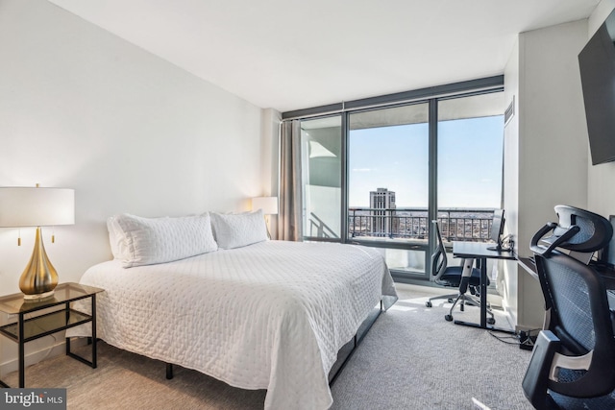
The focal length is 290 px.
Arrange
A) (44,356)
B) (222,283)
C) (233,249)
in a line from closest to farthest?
(222,283), (44,356), (233,249)

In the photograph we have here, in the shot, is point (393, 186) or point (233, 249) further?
point (393, 186)

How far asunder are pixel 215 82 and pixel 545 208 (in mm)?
3721

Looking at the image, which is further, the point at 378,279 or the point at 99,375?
the point at 378,279

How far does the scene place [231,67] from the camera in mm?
3275

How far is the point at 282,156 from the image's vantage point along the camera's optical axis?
4.81 metres

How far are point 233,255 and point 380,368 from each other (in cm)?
153

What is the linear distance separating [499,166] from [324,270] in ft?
9.29

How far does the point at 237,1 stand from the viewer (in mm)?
2199

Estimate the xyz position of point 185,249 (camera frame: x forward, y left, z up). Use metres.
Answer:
(2.60, 1.08, -0.39)

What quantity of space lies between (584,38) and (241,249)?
11.7ft

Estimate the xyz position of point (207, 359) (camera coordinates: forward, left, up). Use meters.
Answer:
(1.68, 0.57, -0.88)

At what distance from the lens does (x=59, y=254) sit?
7.47 feet

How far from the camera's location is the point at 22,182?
6.81 feet

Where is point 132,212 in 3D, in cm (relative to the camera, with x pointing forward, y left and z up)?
(278, 166, -7)

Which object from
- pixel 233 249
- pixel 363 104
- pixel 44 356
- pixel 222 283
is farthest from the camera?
pixel 363 104

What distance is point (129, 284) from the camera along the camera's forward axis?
80.3 inches

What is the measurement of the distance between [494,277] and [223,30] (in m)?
4.13

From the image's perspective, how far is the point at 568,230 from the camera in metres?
1.02

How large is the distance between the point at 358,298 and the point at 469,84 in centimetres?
297

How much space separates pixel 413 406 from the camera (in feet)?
5.60

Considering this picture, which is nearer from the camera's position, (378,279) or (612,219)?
(612,219)

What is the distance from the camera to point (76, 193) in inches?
93.1
